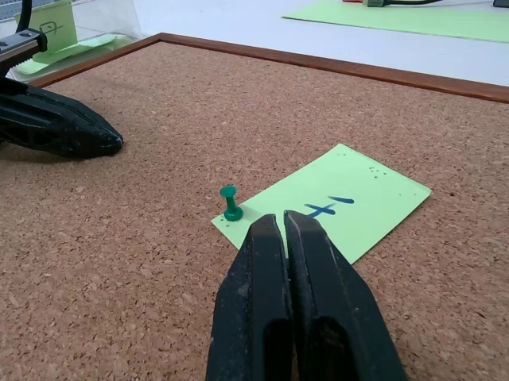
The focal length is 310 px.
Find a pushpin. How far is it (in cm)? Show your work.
Pixel: (234, 213)
Edges: (225, 187), (235, 220)
Apparent size = sqrt((235 - 225)^2 + (220 - 187)^2) = 34 px
True size: about 1.4 cm
Depth = focal length * true size / apparent size = 310 * 1.4 / 34 = 12.8 cm
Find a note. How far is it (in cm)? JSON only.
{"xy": [359, 198], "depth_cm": 12.7}
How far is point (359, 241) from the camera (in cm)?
11.2
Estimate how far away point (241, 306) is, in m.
0.06
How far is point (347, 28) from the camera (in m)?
0.33
